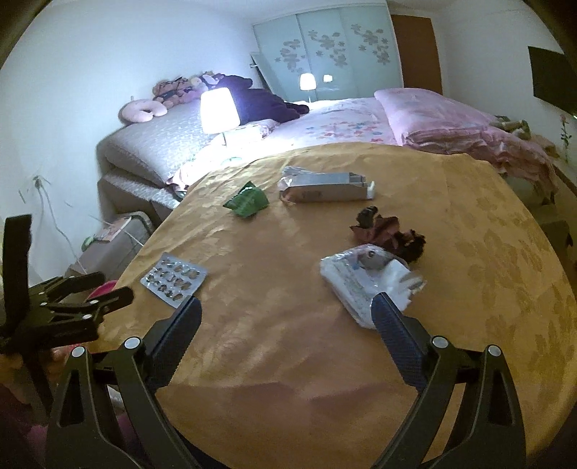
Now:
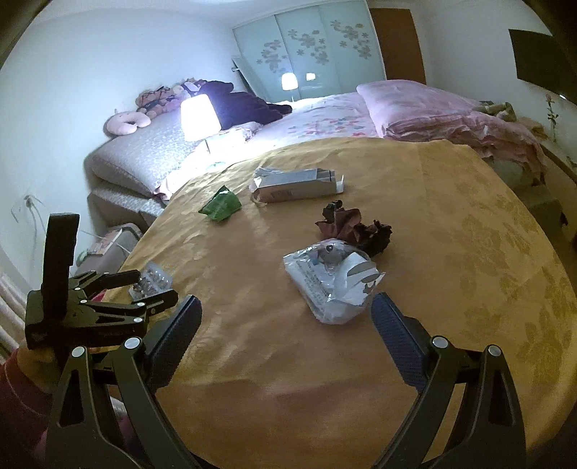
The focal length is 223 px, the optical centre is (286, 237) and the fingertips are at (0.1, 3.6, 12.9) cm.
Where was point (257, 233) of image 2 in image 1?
[287, 233]
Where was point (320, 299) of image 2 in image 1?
[361, 304]
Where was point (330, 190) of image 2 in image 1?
[360, 195]
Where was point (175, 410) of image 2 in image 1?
[197, 413]
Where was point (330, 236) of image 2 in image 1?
[365, 241]
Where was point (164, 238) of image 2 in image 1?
[184, 230]
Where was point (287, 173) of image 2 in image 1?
[317, 174]
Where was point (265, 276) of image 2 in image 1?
[297, 277]
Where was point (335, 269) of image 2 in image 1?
[377, 275]
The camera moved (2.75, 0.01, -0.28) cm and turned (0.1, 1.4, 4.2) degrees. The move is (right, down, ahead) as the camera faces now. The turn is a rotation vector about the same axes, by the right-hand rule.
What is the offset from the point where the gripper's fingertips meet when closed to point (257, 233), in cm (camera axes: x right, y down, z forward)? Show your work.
In image 1: (287, 233)
Lens distortion: small
Corrected for the turn = (287, 233) rotated by (-0.1, -1.4, -4.2) degrees = (281, 234)
Shift in x = 281 - 257 = 24 px
Pixels from centre = 281 - 286 = -5 px
Depth = (focal length · move right - pixels from centre · move ahead) / shift = (223 · 2.75 - (-5) · (-0.28)) / 24 = (613.25 - 1.4) / 24 = 611.85 / 24 = 25.5 cm
Right of the camera = (x - centre x) · depth / focal length = (257 - 286) · 25.5 / 223 = -3.3 cm
Down from the camera = (y - centre y) · depth / focal length = (233 - 237) · 25.5 / 223 = -0.5 cm
Offset = (right, down, depth) - fingertips = (-3.3, -0.5, 25.5) - (0.1, 3.6, 12.9) = (-3.4, -4.1, 12.6) cm
If I closed now, would that point be between the fingertips? no
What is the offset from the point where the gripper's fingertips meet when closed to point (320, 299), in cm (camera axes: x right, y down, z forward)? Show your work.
In image 1: (361, 304)
Lens distortion: too large to triangulate
Depth by eye ≈ 14.6 cm
Right of the camera ≈ 2.3 cm
Down from the camera ≈ 4.2 cm
Offset = (right, down, depth) - fingertips = (2.3, 4.2, 14.6) - (0.1, 3.6, 12.9) = (2.2, 0.6, 1.7) cm
If I closed now, would that point be between the fingertips? maybe
